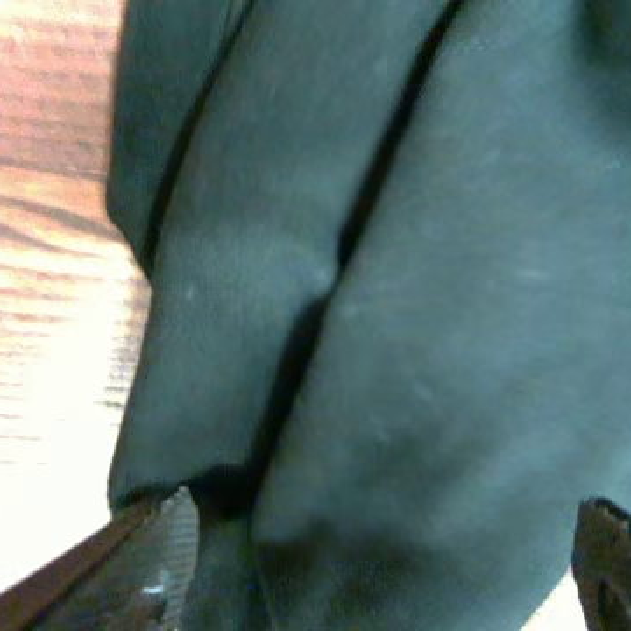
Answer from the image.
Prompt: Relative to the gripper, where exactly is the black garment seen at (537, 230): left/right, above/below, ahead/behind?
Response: Right by 3.5 cm; up by 3.1 cm; forward by 5.9 cm

